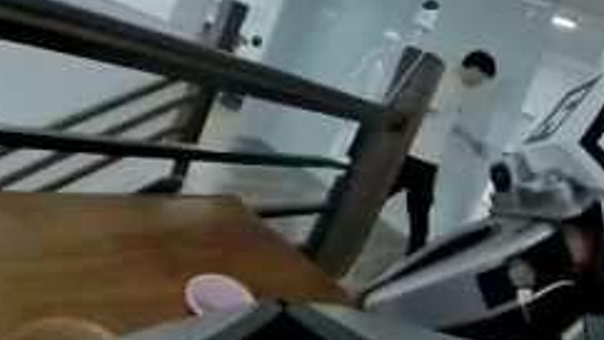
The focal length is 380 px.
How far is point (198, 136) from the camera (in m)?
2.496
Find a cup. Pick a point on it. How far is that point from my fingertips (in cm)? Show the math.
Where the fingertips would meet: at (305, 294), depth ~ 11.0 cm
Cup: at (220, 291), depth ~ 38.8 cm
Forward = object depth - fingertip depth = 38.8 - 11.0 = 27.8 cm
Right of the fingertips ~ -7.2 cm
Down from the fingertips ~ 13.2 cm
Straight-line distance = sqrt(forward**2 + right**2 + down**2) = sqrt(27.8**2 + (-7.2)**2 + 13.2**2) = 31.6 cm
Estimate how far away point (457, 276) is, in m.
0.163
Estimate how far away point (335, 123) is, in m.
3.899
